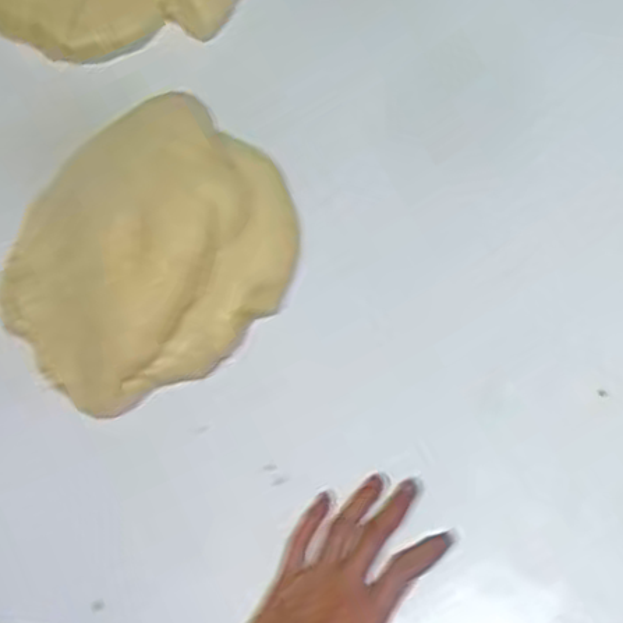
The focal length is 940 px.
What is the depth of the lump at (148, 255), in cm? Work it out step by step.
Edge pixels: (41, 373), (266, 155)
Actual size ≈ 25.5 cm
Apparent size = √((266 − 41)² + (373 − 155)²) = 313 px
Distance from the camera = focal length × actual size / apparent size = 940 × 25.5 / 313 = 76.6 cm
